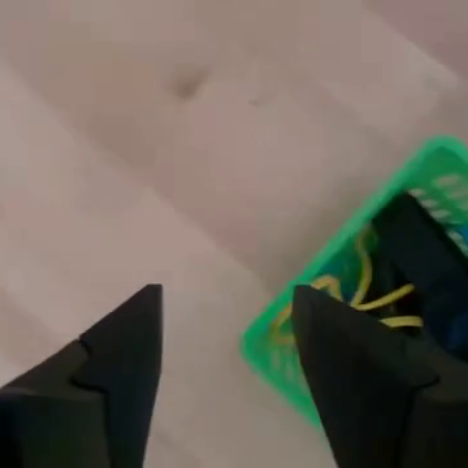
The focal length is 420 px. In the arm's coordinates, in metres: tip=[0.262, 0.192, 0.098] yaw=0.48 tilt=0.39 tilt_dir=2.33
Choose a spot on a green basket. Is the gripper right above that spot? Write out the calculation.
Green basket: at (429, 281)
Spot straight below the gripper: (237, 271)
Gap right in the picture ≈ 0.079 m
Gap up in the picture ≈ 0.000 m
Picture right, in the arm's axes = (cos(yaw), sin(yaw)) = (cos(0.48), sin(0.48)) = (0.887, 0.462)
Picture up, in the arm's axes = (-sin(yaw), cos(yaw)) = (-0.462, 0.887)
Move = gap right * picture right + gap up * picture up = 0.079 * (0.887, 0.462) + 0.000 * (-0.462, 0.887) = (0.070, 0.036) m
New position = tip + move = (0.262, 0.192) + (0.070, 0.036) = (0.332, 0.228) m
Distance to move = sqrt(0.070^2 + 0.036^2) = 0.079 m
Lined up (within 0.02 m)? 0.079 >= 0.02, so no
